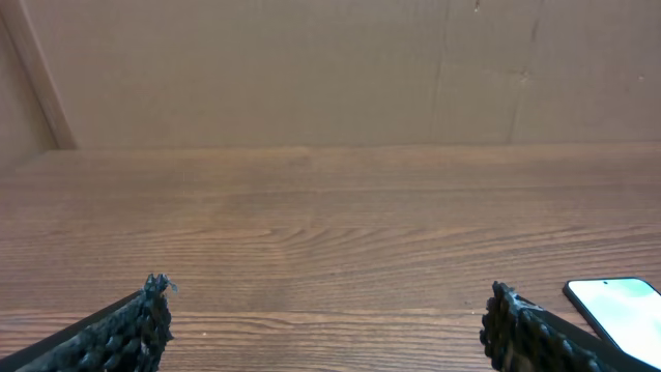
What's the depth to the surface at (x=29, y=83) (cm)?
59.3 cm
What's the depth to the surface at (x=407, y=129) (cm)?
61.0 cm
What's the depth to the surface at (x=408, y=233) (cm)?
39.4 cm
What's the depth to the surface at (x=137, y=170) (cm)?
56.0 cm
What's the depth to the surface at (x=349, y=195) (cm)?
47.3 cm
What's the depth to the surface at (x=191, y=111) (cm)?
60.0 cm
